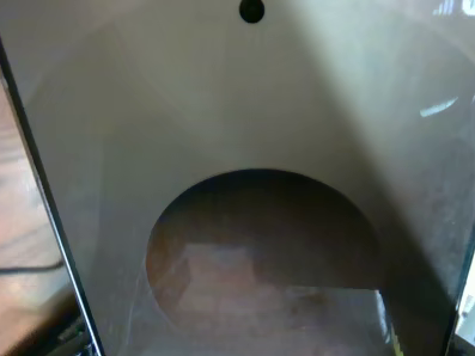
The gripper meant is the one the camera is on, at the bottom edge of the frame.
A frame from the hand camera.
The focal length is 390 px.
**Question:** tool tip to the phone at 265,135, distance please
Options: 6 centimetres | 3 centimetres | 9 centimetres | 15 centimetres
**Answer:** 6 centimetres

